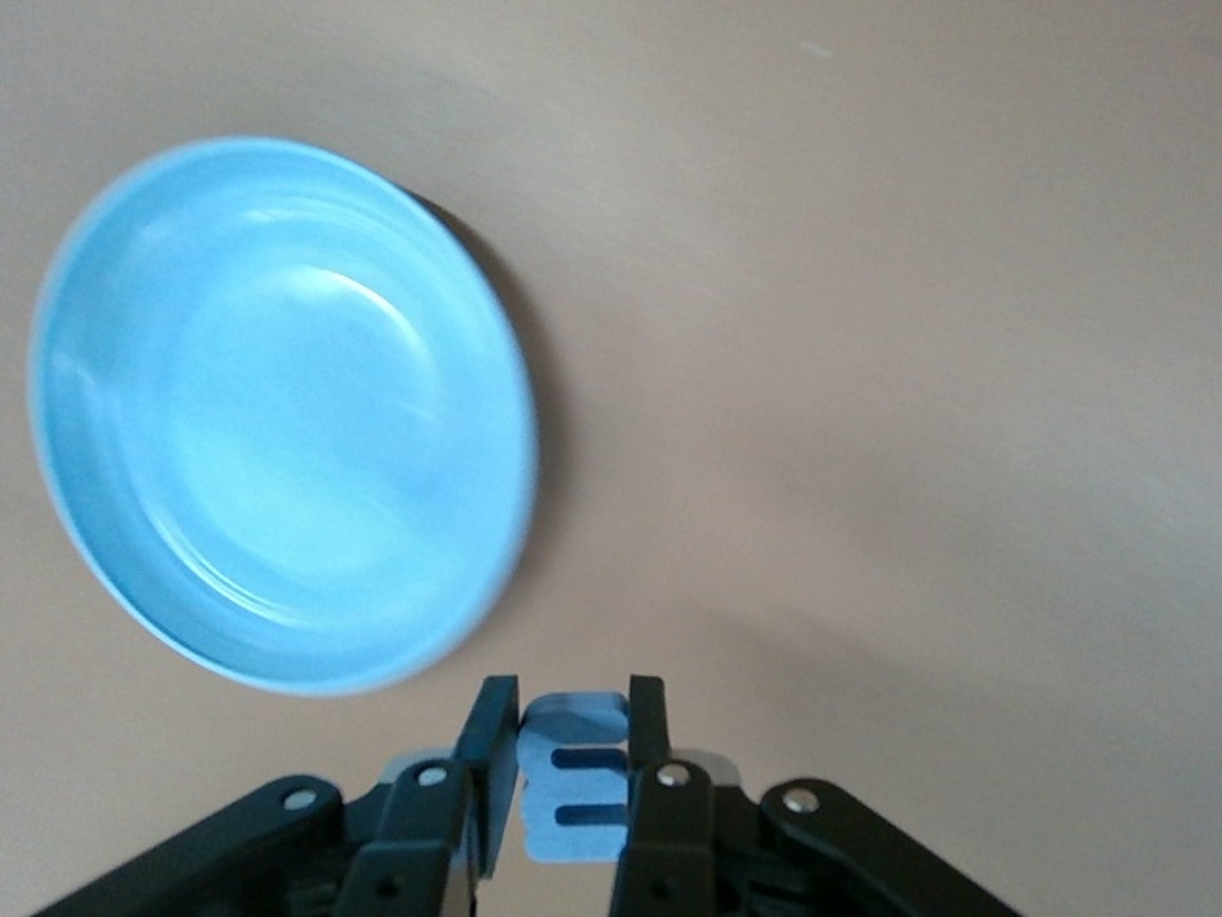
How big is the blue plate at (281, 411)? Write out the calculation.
True size ≈ 19.9 cm
Opposite edges: (155, 160), (410, 671)
Apparent size = √((410 - 155)² + (671 - 160)²) = 571 px
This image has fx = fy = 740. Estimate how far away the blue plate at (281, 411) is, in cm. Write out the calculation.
Distance from the camera = focal length × true size / apparent size = 740 × 19.9 / 571 = 25.8 cm
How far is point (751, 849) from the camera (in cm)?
10.7
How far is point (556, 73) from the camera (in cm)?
24.6
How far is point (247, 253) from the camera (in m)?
0.271
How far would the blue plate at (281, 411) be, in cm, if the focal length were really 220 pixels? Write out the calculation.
Distance from the camera = focal length × true size / apparent size = 220 × 19.9 / 571 = 7.7 cm
